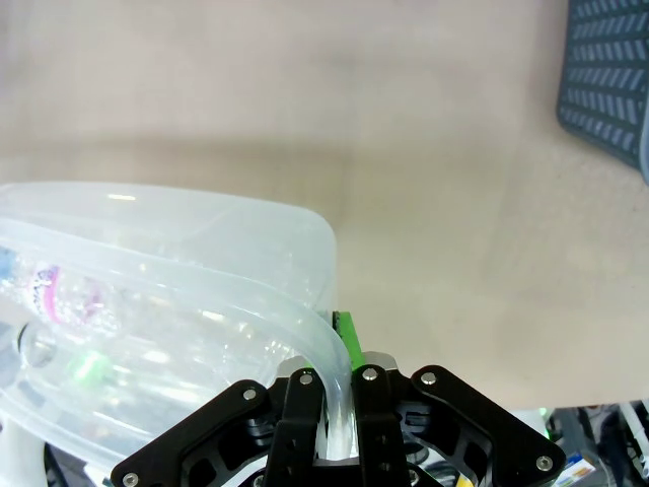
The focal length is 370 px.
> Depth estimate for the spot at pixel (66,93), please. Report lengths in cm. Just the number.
26.8
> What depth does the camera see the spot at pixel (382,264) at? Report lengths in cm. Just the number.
30.8
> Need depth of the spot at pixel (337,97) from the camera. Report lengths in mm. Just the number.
253
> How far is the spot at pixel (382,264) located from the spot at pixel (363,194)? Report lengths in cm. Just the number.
6.3
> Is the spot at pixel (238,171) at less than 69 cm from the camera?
Yes.
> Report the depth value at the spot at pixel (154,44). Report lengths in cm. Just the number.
24.4
